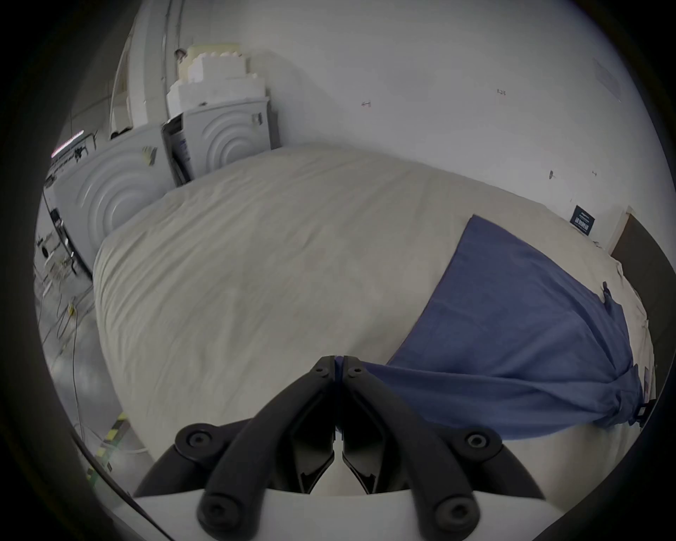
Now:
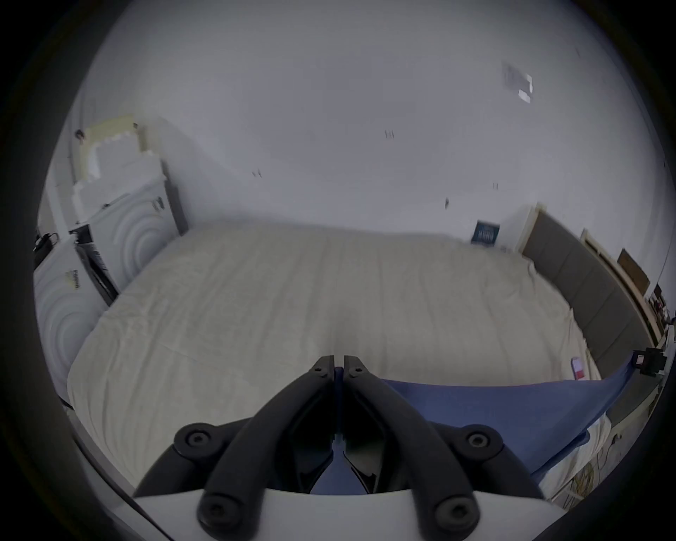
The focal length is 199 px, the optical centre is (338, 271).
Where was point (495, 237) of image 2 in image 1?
[589, 229]
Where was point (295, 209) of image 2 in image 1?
[401, 142]
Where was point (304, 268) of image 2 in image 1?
[412, 177]
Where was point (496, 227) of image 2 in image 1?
[592, 219]
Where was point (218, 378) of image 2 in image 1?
[294, 229]
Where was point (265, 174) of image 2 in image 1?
[375, 104]
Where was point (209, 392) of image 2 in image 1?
[275, 240]
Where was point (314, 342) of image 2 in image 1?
[429, 224]
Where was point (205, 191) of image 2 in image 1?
[307, 115]
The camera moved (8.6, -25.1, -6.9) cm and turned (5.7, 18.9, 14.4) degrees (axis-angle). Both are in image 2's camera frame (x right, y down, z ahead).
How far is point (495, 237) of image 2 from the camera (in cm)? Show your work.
Same point in image 1: (589, 229)
Lens distortion: too large to triangulate
Estimated depth ≈ 94.2 cm
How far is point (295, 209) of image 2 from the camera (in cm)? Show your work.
Same point in image 1: (401, 142)
Lens distortion: too large to triangulate
Estimated depth ≈ 99.0 cm
